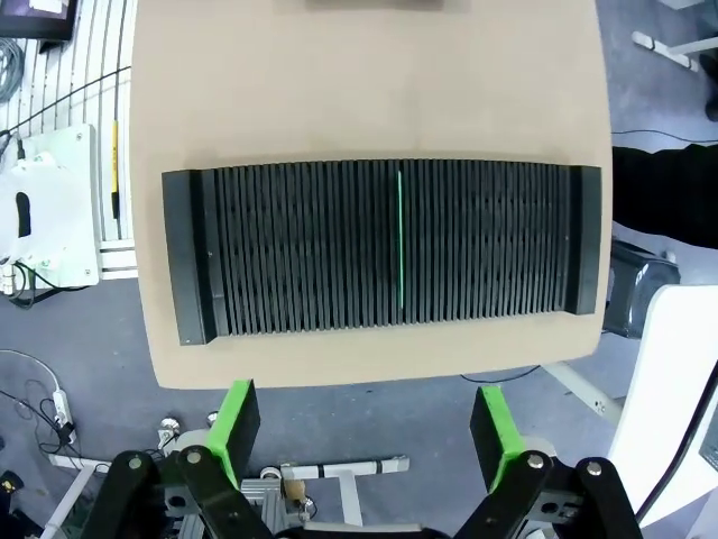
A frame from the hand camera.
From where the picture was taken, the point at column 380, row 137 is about 16.4 inches away.
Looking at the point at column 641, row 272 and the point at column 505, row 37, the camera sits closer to the point at column 505, row 37.
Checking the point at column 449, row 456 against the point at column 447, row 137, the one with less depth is the point at column 447, row 137.
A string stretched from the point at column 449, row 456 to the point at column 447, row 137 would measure 60.8 inches.
